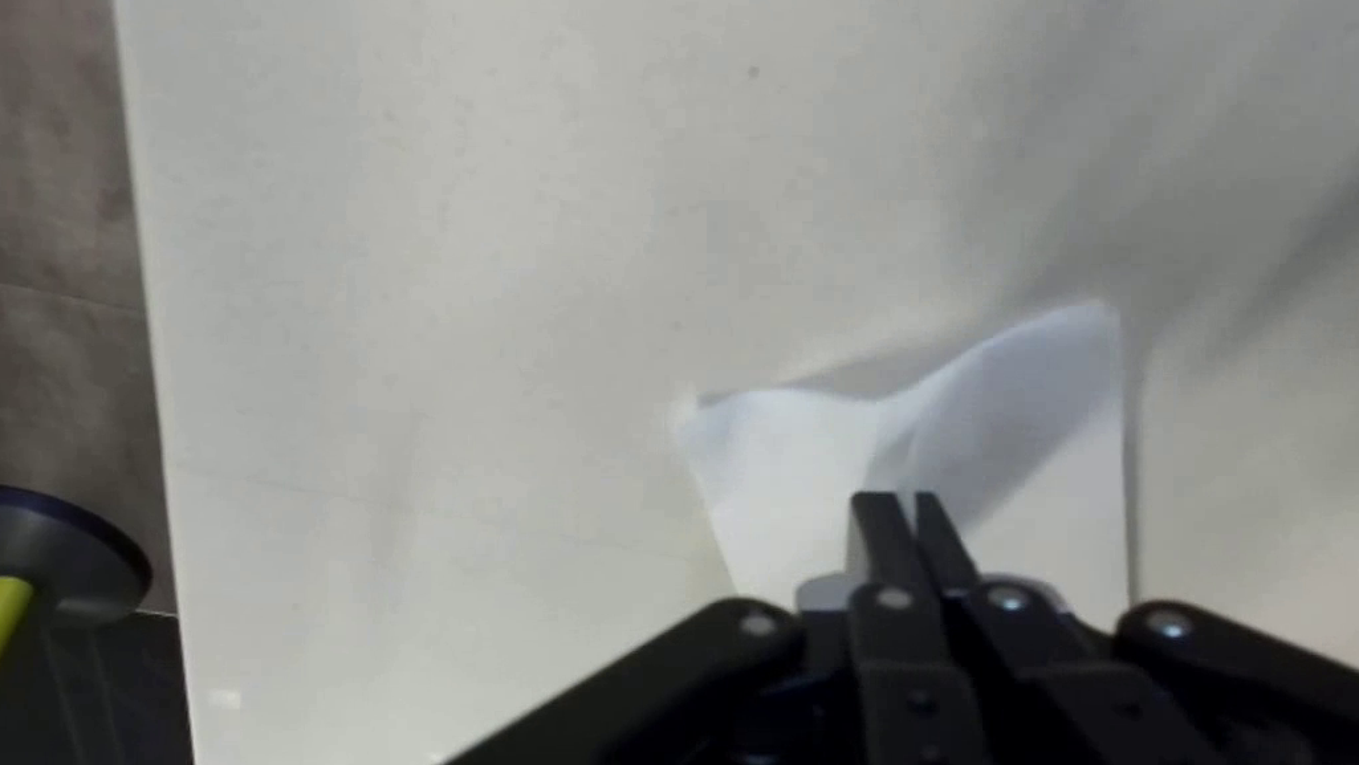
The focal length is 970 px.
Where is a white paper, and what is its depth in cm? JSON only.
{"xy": [781, 484], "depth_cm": 19.4}
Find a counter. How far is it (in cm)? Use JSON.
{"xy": [389, 300], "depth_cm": 16.2}
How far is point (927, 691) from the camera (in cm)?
10.0
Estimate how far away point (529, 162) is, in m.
0.144
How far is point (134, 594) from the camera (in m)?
1.729
